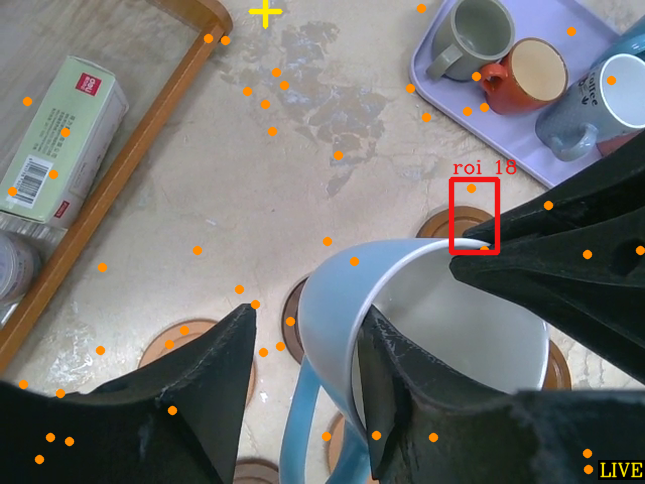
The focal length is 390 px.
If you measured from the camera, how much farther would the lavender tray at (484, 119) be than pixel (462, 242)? 271 mm
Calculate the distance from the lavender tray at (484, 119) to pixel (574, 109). 81 mm
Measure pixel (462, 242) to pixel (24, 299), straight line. 296 mm
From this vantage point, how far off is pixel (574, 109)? 360 mm
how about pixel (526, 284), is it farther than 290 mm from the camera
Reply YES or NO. NO
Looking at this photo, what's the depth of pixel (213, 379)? 88 mm
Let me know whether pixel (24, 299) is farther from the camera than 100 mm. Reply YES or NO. YES
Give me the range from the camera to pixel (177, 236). 322 mm
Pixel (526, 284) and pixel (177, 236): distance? 272 mm
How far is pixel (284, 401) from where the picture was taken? 325 mm
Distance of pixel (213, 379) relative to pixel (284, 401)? 258 mm
